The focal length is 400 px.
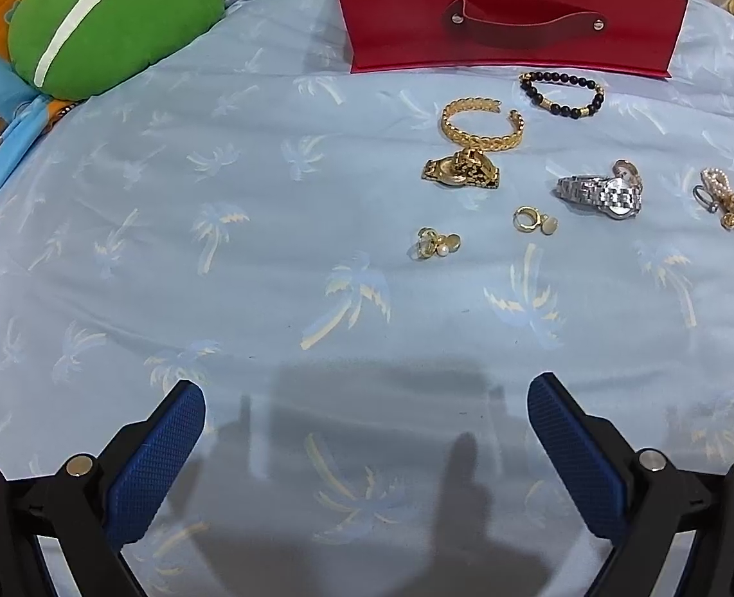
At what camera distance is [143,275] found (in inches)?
8.56

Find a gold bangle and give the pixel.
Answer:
(482, 123)

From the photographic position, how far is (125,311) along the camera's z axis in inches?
8.08

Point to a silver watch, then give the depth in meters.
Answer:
[601,193], 0.191 meters

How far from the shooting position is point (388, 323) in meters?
0.18

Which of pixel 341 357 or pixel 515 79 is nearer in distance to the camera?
pixel 341 357

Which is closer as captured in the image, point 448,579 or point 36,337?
point 448,579

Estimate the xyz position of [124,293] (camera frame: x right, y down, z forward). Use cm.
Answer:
(-15.0, 0.0, 21.3)

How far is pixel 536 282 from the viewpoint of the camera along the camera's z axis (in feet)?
0.59

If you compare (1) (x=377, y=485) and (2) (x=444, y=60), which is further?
(2) (x=444, y=60)

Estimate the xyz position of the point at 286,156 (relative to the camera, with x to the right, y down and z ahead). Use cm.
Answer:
(-5.6, -9.7, 25.6)

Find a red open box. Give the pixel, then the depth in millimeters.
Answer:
(511, 33), 236 millimeters

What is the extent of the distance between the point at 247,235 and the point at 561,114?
0.783 feet

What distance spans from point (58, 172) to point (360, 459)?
0.41m

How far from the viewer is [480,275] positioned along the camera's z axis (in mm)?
187

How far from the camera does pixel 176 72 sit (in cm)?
38.7

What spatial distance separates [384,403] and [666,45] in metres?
0.40

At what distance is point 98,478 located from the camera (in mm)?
63

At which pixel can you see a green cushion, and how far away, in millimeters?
(112, 20), 365 millimeters

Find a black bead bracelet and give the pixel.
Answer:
(562, 94)

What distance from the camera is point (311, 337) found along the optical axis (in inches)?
7.18

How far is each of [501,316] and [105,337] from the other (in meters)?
0.22
